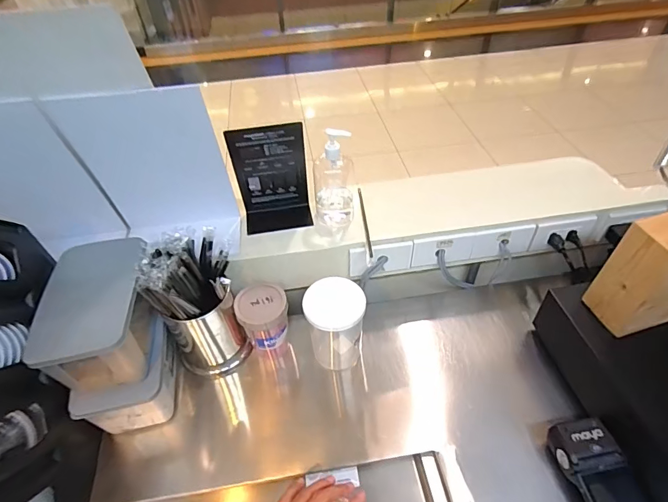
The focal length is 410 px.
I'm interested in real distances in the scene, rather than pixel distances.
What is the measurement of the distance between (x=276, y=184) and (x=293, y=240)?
11.0 centimetres

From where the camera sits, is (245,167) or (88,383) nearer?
(88,383)

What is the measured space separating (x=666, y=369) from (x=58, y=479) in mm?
854

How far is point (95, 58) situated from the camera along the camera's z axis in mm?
491

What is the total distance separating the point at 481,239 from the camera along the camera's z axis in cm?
77.6

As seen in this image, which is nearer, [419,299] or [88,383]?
[88,383]

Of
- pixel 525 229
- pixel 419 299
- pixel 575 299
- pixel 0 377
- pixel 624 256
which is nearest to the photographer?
pixel 0 377

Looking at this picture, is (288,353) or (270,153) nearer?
(270,153)

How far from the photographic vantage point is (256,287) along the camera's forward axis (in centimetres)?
70.8

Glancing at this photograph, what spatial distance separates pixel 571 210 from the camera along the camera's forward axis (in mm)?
764

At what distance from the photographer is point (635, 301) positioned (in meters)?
0.582

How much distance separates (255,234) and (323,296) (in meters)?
0.196

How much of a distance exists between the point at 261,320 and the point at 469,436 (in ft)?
1.266

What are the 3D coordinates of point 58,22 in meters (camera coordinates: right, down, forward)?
(-0.301, -0.249, 0.447)

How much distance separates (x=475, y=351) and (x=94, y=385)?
24.93 inches

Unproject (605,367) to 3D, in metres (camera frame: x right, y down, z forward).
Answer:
(0.412, 0.176, 0.621)

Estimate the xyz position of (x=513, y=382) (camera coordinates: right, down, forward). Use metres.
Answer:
(0.316, 0.230, 0.721)

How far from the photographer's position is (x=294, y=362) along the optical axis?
32.51 inches

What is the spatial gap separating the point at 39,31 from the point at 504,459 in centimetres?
83.6

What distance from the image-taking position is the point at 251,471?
94.0cm

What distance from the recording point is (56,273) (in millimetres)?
612

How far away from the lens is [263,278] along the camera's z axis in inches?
31.77

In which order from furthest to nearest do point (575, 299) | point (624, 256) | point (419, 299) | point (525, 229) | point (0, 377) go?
point (419, 299) > point (525, 229) > point (575, 299) > point (624, 256) > point (0, 377)
